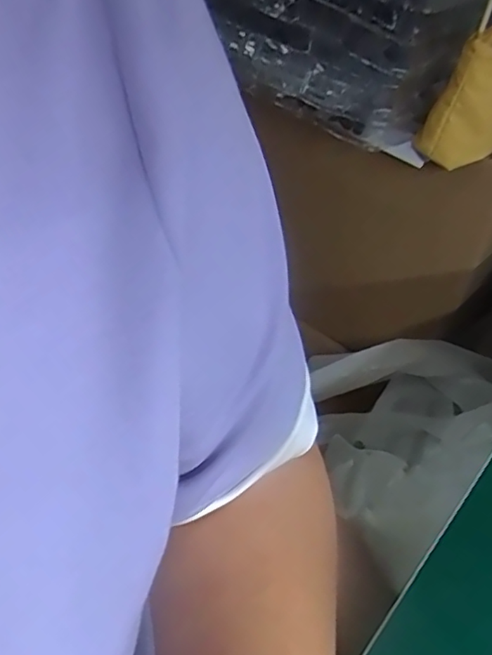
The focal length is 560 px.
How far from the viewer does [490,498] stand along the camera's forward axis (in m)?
0.352

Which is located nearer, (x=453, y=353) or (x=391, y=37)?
(x=391, y=37)

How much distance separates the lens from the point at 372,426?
80.4 centimetres

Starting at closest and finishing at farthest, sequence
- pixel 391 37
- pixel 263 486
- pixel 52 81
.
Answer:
pixel 52 81 < pixel 263 486 < pixel 391 37

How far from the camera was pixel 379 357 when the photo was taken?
81.7cm

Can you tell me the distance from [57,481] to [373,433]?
696 millimetres

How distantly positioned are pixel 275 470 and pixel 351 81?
49.4cm

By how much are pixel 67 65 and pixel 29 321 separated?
0.065 meters

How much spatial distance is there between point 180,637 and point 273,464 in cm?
8.3

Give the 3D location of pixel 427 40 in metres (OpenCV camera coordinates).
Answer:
(0.201, -0.317, 0.602)

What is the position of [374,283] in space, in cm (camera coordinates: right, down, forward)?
(19.9, -6.8, 86.2)

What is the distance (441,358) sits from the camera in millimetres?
812

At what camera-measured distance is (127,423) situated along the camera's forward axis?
0.160 meters

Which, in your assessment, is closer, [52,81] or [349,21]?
[52,81]

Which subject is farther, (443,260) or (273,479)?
(443,260)

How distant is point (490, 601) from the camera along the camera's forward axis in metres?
0.316

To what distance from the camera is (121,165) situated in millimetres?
148

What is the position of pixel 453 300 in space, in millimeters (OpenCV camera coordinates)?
(295, -39, 790)

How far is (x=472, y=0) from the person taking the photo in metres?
0.627

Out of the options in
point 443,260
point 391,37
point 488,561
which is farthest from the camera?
point 443,260

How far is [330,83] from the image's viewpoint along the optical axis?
0.630m

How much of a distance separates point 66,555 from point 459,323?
1222mm

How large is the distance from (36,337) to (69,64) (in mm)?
69
